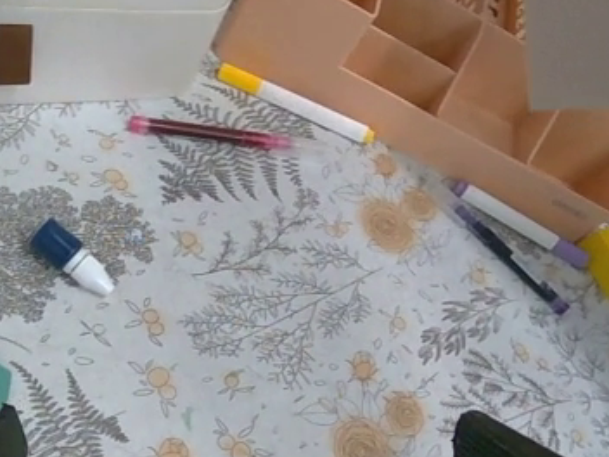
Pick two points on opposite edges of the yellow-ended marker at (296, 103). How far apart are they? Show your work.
True span: about 12.5 cm
Endpoints: (219, 69), (375, 139)
Apparent span = sqrt((375 - 219)^2 + (139 - 69)^2) = 171 px
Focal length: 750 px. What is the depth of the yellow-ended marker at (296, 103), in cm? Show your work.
Distance from the camera = focal length * true span / apparent span = 750 * 12.5 / 171 = 54.8 cm
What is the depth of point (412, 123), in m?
0.542
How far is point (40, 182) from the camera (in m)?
0.433
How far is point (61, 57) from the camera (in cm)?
42.9
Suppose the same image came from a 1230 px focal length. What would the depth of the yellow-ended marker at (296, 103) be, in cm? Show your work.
Distance from the camera = focal length * true span / apparent span = 1230 * 12.5 / 171 = 89.9 cm
